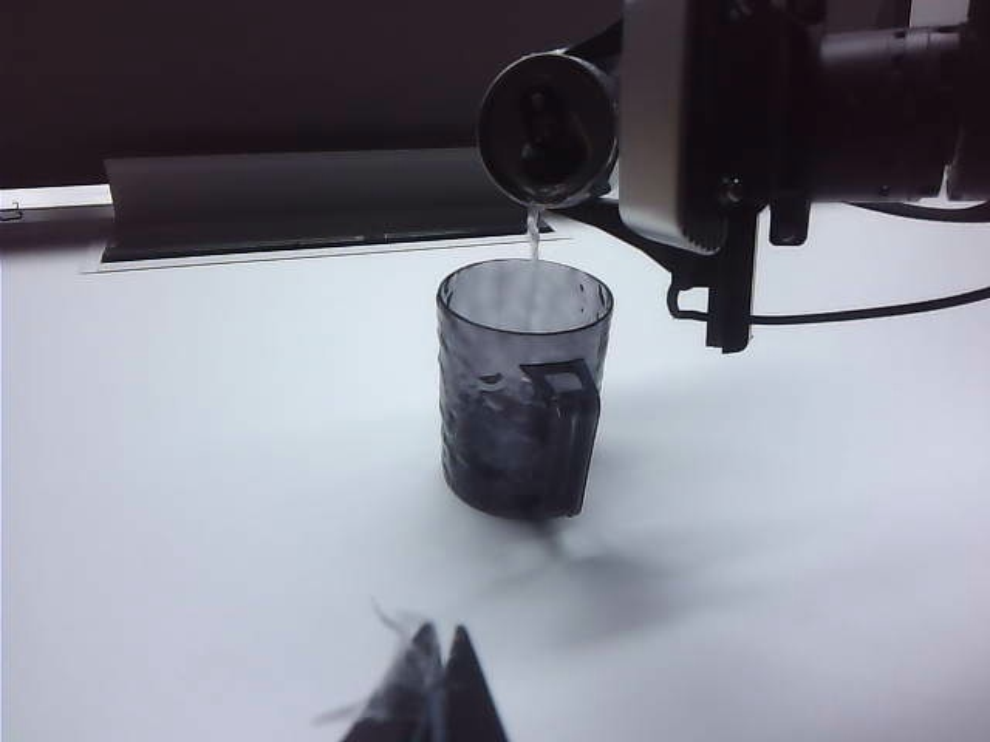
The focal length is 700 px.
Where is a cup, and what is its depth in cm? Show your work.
Location: (511, 455)
Edge pixels: (497, 514), (530, 261)
Size in the image = sqrt((530 - 497)**2 + (514 - 261)**2) = 255 px
True size ~ 11.8 cm
Distance = focal length * true size / size in the image = 700 * 11.8 / 255 = 32.4 cm
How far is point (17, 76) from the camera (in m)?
0.55
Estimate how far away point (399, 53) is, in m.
0.62
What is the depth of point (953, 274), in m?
0.60
